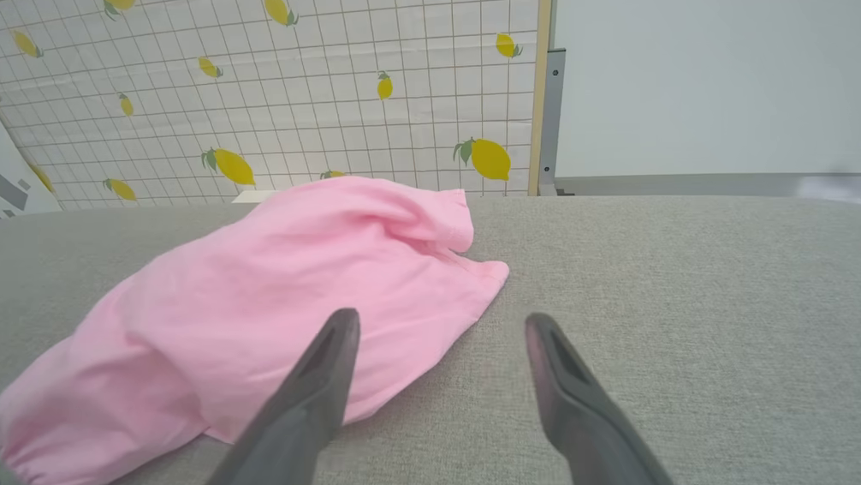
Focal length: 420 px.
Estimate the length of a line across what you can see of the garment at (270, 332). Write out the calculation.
Actual size ≈ 27.0 cm
Endpoints: (11, 470), (472, 225)
Apparent size = sqrt((472 - 11)^2 + (470 - 225)^2) = 522 px
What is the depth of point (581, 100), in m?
0.926
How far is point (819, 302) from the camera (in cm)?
25.7
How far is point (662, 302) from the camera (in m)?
0.264
